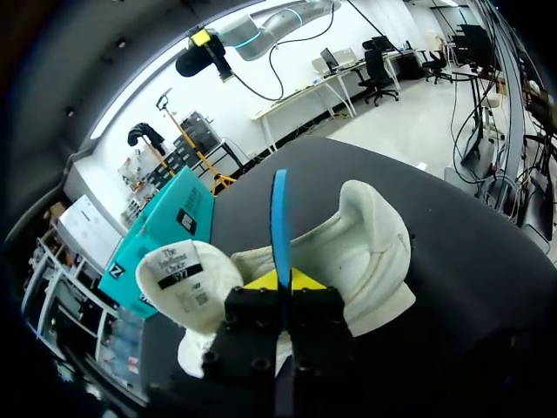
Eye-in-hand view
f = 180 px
true distance the blue insole near x=278, y=217 to pixel x=262, y=116 = 276 centimetres
the blue insole near x=278, y=217 distance from lens = 9 centimetres
which farther pixel x=128, y=200 vs pixel x=386, y=248 = pixel x=128, y=200
pixel x=311, y=54 depth estimate = 238 centimetres
pixel x=128, y=200 distance from pixel x=402, y=131 = 428 centimetres
